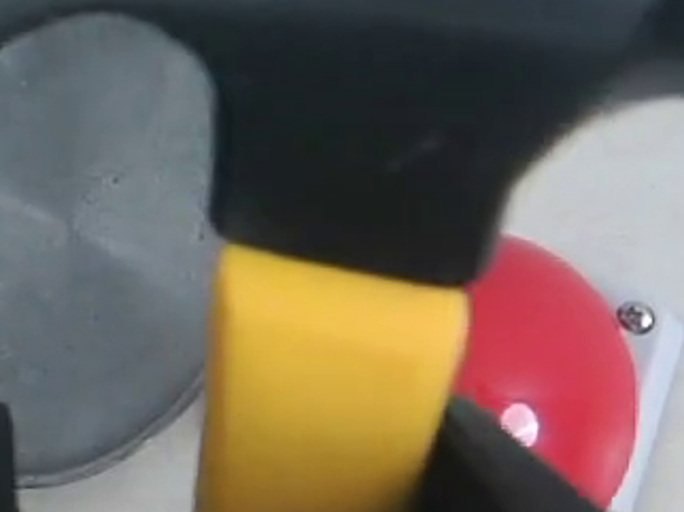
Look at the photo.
Measure the sideways offset of the red button @ (555, 355) from the jaws. (in meters) Format: JSON Positive means right. Answer: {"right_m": 0.087}
Along the gripper's axis, how far is the red button @ (555, 355) ahead of the jaws? (in meters) Format: JSON Answer: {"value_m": 0.126}
